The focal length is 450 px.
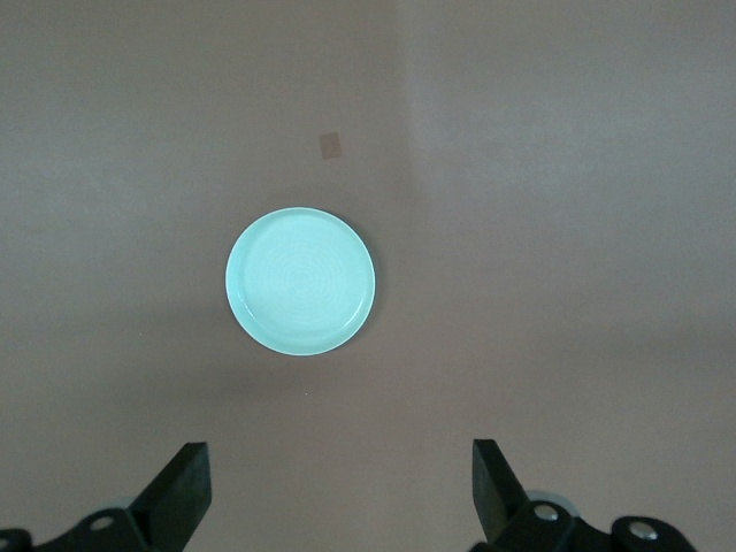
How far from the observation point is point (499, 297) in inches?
22.27

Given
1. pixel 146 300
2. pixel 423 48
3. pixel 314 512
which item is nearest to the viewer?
pixel 423 48

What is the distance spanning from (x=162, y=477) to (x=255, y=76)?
512 mm

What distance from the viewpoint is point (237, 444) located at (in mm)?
595

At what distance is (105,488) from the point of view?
60.5 cm

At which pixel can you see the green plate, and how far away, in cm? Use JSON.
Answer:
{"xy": [300, 282], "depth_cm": 56.4}

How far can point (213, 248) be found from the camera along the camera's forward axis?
0.56m

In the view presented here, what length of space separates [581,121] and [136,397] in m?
0.67

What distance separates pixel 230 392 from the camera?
1.922 ft

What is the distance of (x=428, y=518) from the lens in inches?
23.90

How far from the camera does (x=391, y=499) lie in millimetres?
604

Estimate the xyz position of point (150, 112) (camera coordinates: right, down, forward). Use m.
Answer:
(-0.270, -0.206, 0.538)

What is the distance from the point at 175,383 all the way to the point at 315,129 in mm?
374

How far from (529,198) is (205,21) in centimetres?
44.4

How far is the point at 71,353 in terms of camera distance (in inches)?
22.83

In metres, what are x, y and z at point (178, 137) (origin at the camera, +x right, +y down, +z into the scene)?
(-0.236, -0.176, 0.542)

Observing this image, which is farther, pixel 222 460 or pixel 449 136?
pixel 222 460

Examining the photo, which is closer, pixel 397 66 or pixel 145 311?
pixel 397 66
